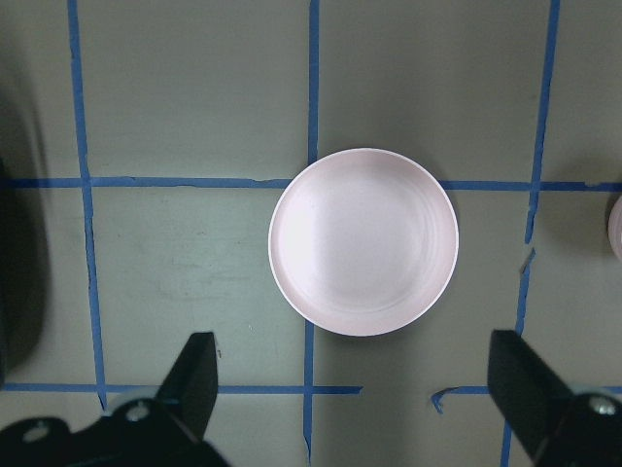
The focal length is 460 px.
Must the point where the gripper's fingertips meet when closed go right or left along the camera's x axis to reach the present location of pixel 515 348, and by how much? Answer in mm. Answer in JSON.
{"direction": "right", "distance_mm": 44}

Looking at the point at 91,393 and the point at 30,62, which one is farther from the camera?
the point at 91,393

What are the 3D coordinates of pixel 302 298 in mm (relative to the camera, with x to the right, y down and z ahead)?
(-17, 72, 490)

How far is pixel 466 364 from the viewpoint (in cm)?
52.5

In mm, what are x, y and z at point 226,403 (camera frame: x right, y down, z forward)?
(-107, 200, 529)

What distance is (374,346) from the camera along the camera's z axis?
0.52 meters

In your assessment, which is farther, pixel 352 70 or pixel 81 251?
pixel 81 251

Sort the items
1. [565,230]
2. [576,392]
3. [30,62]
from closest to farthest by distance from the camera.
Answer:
[576,392], [30,62], [565,230]

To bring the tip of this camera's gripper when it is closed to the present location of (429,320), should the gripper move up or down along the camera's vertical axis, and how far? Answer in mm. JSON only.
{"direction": "down", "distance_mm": 62}

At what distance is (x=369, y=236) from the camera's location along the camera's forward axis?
0.49 m

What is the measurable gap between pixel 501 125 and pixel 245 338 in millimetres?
360

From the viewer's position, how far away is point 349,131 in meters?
0.47

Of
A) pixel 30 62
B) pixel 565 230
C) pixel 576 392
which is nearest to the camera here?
pixel 576 392

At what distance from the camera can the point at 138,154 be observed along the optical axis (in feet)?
1.55

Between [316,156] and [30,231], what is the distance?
0.32m

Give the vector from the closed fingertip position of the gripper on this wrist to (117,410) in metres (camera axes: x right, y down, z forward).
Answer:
(-0.055, 0.000, -0.061)

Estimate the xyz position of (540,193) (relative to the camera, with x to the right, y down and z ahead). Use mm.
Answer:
(239, -41, 489)

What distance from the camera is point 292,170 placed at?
0.48 metres

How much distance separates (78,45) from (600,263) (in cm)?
59.8

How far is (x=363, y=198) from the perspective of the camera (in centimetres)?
48.2

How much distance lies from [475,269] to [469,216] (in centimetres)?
6.0

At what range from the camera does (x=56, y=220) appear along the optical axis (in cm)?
48.5

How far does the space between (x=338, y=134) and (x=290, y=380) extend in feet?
0.93

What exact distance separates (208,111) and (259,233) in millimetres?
137

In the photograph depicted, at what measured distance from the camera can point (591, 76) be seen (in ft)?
1.53

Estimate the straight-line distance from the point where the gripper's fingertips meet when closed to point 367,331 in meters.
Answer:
0.34

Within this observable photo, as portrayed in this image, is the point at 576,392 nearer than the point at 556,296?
Yes
